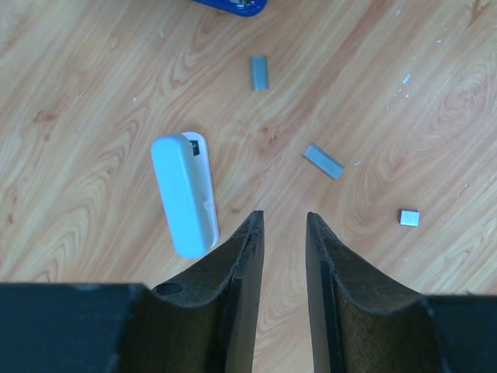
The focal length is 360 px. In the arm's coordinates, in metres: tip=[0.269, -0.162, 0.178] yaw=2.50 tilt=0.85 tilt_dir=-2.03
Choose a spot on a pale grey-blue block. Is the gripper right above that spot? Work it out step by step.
Pale grey-blue block: pixel (330, 166)
Going straight down, the gripper lands at: (321, 185)
Offset right in the image ≈ 0.007 m
Offset up in the image ≈ 0.017 m
Image right, in the arm's axes = (cos(yaw), sin(yaw)) = (cos(2.50), sin(2.50)) = (-0.801, 0.598)
Image up, in the arm's axes = (-sin(yaw), cos(yaw)) = (-0.598, -0.801)
Move = offset right * image right + offset up * image up = 0.007 * (-0.801, 0.598) + 0.017 * (-0.598, -0.801) = (-0.016, -0.009) m
Goal = tip + move = (0.269, -0.162) + (-0.016, -0.009) = (0.253, -0.171) m
Distance to move = sqrt((-0.016)^2 + (-0.009)^2) = 0.018 m
Lined up (within 0.02 m)? 0.018 < 0.02, so yes
